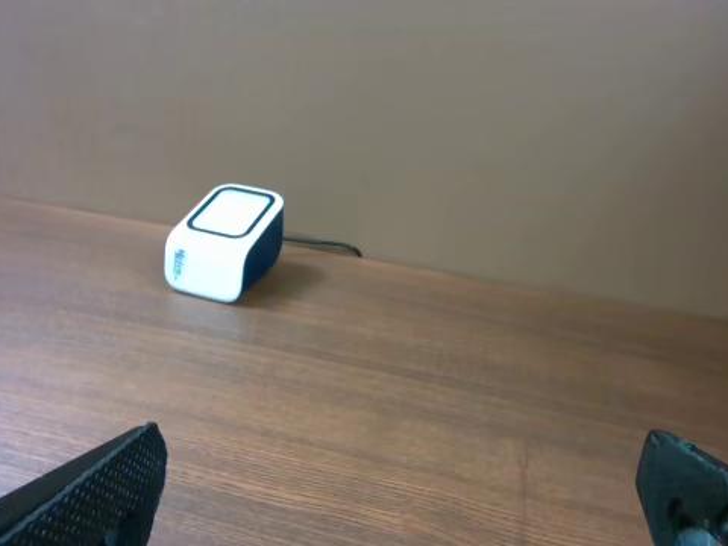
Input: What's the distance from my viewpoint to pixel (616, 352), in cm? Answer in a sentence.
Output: From where the picture was taken, pixel (616, 352) is about 48.2 centimetres away.
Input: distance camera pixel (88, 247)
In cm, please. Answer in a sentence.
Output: From the lens, pixel (88, 247) is about 60.3 centimetres away.
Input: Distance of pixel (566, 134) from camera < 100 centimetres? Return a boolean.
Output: True
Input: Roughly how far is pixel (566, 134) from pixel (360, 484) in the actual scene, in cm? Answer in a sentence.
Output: Measured point to point, pixel (566, 134) and pixel (360, 484) are 42.6 centimetres apart.
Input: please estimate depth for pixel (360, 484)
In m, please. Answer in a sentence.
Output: Seen from the camera, pixel (360, 484) lies at a depth of 0.316 metres.
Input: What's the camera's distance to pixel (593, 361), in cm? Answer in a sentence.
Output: The depth of pixel (593, 361) is 46.4 centimetres.
